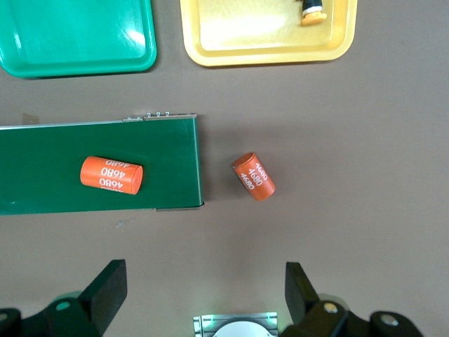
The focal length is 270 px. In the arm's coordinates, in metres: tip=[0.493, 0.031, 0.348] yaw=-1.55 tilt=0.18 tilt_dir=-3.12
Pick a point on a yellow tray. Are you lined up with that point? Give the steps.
Yellow tray: pixel (226, 31)
Where the gripper would land: (218, 145)
Gap right in the picture ≈ 0.019 m
Gap up in the picture ≈ 0.191 m
Picture right, in the arm's axes = (cos(yaw), sin(yaw)) = (cos(-1.55), sin(-1.55)) = (0.021, -1.000)
Picture up, in the arm's axes = (-sin(yaw), cos(yaw)) = (1.000, 0.021)
Move = gap right × picture right + gap up × picture up = 0.019 × (0.021, -1.000) + 0.191 × (1.000, 0.021) = (0.191, -0.015) m
New position = tip + move = (0.493, 0.031) + (0.191, -0.015) = (0.684, 0.016) m
Length of the move = √(0.191² + (-0.015)²) = 0.192 m
Lined up (within 0.02 m)? 0.192 ≥ 0.02, so no
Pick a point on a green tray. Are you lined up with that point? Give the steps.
Green tray: pixel (43, 157)
Where the gripper would land: (218, 145)
Gap right in the picture ≈ -0.282 m
Gap up in the picture ≈ 0.001 m
Picture right, in the arm's axes = (cos(yaw), sin(yaw)) = (cos(-1.55), sin(-1.55)) = (0.021, -1.000)
Picture up, in the arm's axes = (-sin(yaw), cos(yaw)) = (1.000, 0.021)
Move = gap right × picture right + gap up × picture up = -0.282 × (0.021, -1.000) + 0.001 × (1.000, 0.021) = (-0.005, 0.282) m
New position = tip + move = (0.493, 0.031) + (-0.005, 0.282) = (0.488, 0.313) m
Length of the move = √((-0.005)² + 0.282²) = 0.282 m
Lined up (within 0.02 m)? 0.282 ≥ 0.02, so no
